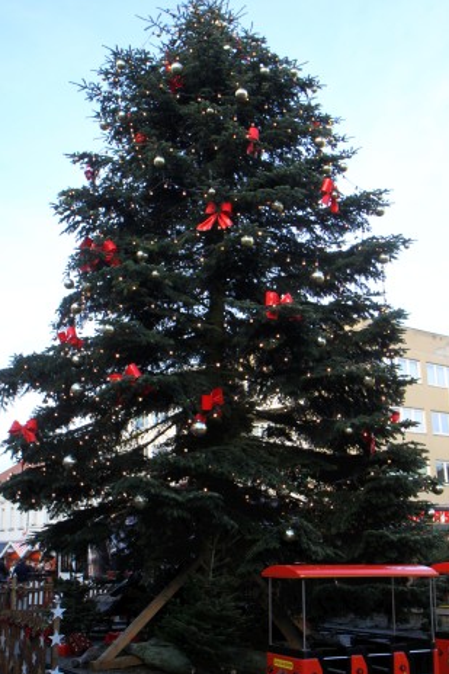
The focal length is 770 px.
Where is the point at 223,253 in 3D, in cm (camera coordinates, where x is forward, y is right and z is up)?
(1246, -2, 136)

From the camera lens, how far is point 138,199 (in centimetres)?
1325

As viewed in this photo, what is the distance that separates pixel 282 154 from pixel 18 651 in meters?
9.69

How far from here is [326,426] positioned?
12333 mm

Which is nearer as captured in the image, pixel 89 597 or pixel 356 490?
pixel 356 490

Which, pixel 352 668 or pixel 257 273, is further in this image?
pixel 257 273

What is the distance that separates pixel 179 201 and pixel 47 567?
16.2 metres

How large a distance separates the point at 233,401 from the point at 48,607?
434 centimetres

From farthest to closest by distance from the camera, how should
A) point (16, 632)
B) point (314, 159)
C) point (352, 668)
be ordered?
point (314, 159) → point (16, 632) → point (352, 668)

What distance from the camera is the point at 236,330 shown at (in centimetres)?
1364

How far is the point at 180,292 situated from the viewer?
12753 mm

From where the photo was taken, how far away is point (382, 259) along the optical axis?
13258 mm

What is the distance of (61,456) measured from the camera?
40.3 ft

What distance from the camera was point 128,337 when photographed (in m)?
11.4

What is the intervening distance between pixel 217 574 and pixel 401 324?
506 cm

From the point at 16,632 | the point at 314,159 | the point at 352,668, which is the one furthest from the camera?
the point at 314,159

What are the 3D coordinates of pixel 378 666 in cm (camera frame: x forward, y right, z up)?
(958, 193, -413)

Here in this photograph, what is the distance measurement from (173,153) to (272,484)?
5.72 meters

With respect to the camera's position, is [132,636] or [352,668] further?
[132,636]

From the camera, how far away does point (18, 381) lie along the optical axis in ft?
41.4

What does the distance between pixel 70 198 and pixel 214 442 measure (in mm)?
4924

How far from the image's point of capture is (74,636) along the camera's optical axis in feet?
44.7

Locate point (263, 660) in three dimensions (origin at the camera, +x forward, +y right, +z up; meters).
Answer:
(11.55, 0.59, -4.90)
